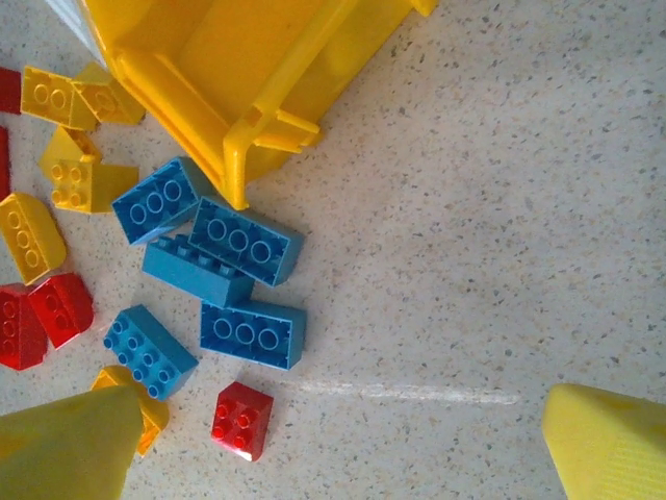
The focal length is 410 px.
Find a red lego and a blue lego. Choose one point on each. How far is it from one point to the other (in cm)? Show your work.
Red lego: at (244, 408), depth ~ 26.3 cm
Blue lego: at (160, 364), depth ~ 27.8 cm
Gap across the image ~ 6.5 cm
Depth gap = 27.8 - 26.3 = 1.5 cm
Distance = sqrt(gap across the image**2 + depth gap**2) = sqrt(6.5**2 + 1.5**2) = 6.7 cm
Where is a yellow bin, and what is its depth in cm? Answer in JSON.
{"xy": [239, 77], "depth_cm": 24.7}
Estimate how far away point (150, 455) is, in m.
0.319
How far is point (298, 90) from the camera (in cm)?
18.4
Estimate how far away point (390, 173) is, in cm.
23.0
